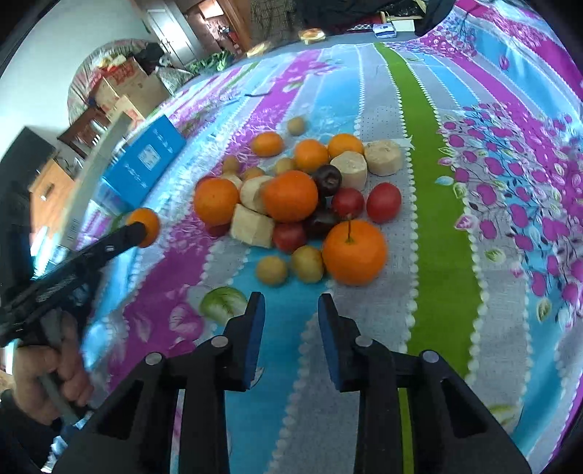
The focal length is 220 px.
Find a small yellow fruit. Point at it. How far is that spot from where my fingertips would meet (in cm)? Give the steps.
Where the fingertips would meet: pixel (293, 303), depth ≈ 12.9 cm
Small yellow fruit: pixel (270, 270), depth ≈ 15.6 cm
Ahead = object depth − fingertip depth = 15.6 − 12.9 = 2.7 cm
Right of the fingertips ≈ -1.6 cm
Down from the fingertips ≈ -1.6 cm
Total distance = √(ahead² + right² + down²) = √(2.7² + (-1.6)² + (-1.6)²) = 3.5 cm
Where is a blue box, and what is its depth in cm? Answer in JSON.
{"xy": [140, 167], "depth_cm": 29.2}
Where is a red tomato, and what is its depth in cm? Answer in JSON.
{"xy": [383, 204], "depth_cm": 15.1}
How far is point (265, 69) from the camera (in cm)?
51.8
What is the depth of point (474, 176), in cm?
14.6
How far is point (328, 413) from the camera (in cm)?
10.0
